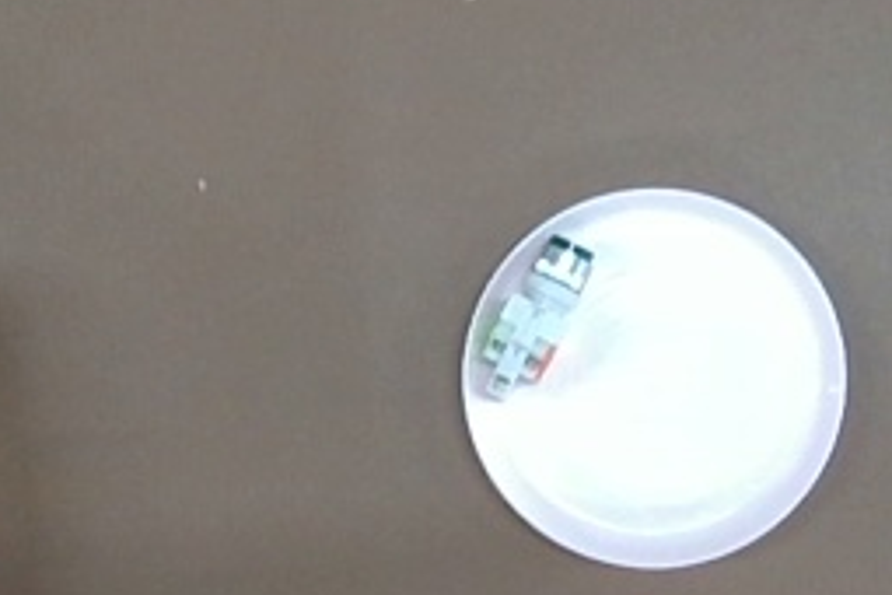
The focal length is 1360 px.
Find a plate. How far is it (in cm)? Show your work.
Location: (676, 428)
Edge pixels: (463, 379), (844, 379)
Apparent size = 844 − 463 = 381 px
Actual size ≈ 18.4 cm
Distance from the camera = focal length × actual size ÷ apparent size = 1360 × 18.4 ÷ 381 = 65.7 cm
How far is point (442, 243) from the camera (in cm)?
68.8
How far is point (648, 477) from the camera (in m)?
0.675
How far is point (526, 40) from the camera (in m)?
0.679
